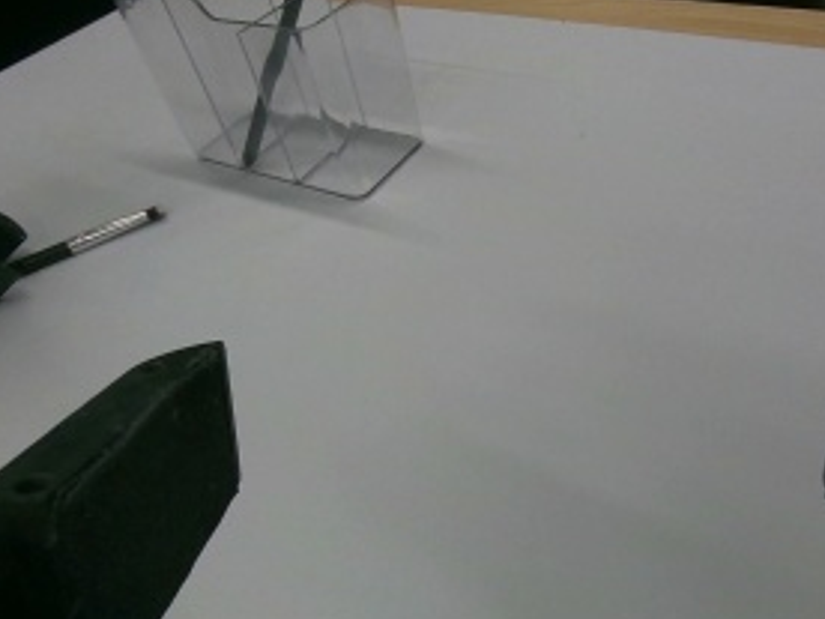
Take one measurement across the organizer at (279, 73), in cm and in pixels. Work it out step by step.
True size ≈ 13.4 cm
Edge pixels: (156, 82), (411, 82)
Apparent size = 411 − 156 = 255 px
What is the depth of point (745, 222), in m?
0.270
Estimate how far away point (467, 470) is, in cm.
20.9
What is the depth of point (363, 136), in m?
0.304
